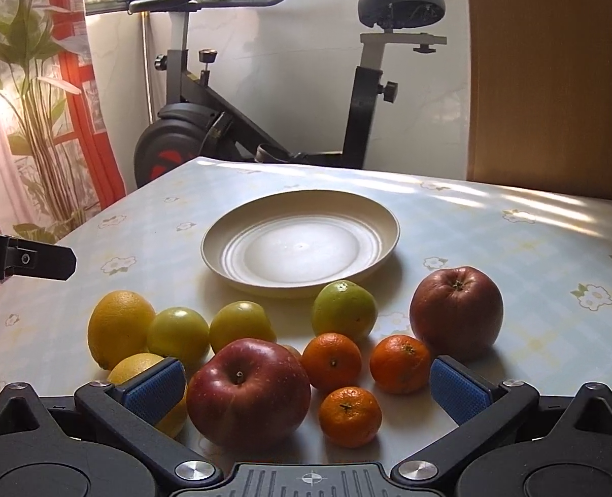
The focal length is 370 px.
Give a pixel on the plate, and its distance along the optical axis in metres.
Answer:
(301, 242), 0.401 metres

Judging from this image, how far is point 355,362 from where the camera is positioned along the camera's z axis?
22.9 centimetres

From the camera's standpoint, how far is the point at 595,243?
351mm

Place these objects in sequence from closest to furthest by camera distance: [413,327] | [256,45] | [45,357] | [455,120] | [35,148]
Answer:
1. [413,327]
2. [45,357]
3. [35,148]
4. [455,120]
5. [256,45]

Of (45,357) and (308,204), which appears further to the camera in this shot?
(308,204)

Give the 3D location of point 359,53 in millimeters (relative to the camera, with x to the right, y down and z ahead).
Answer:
(166, -619, 1079)

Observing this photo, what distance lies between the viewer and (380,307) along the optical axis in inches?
12.06

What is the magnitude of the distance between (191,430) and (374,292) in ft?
0.618

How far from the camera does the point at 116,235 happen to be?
0.480 m

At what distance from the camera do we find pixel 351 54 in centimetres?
109.1

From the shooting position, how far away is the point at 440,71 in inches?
40.12

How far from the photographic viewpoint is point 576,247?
0.348 meters

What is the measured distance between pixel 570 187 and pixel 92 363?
67.9cm

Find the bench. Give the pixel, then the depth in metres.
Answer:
[552,261], 0.331 metres

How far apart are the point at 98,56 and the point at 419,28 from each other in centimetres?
107.4

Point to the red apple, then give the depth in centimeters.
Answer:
[246, 396], 17.6 centimeters

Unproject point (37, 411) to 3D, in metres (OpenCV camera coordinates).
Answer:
(-0.060, 0.035, 0.062)

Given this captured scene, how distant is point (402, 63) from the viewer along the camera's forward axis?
105.1 centimetres

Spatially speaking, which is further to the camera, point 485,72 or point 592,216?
point 485,72

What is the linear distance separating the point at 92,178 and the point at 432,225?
836 millimetres
